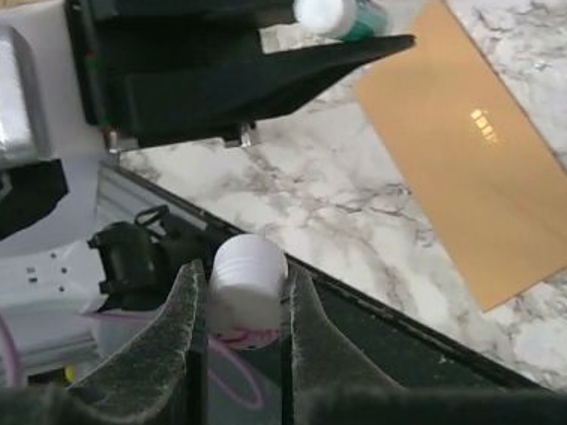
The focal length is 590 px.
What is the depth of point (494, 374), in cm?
43.8
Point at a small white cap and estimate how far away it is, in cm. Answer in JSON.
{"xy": [248, 268], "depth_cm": 13.1}
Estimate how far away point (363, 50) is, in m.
0.239
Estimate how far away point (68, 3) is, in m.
0.221
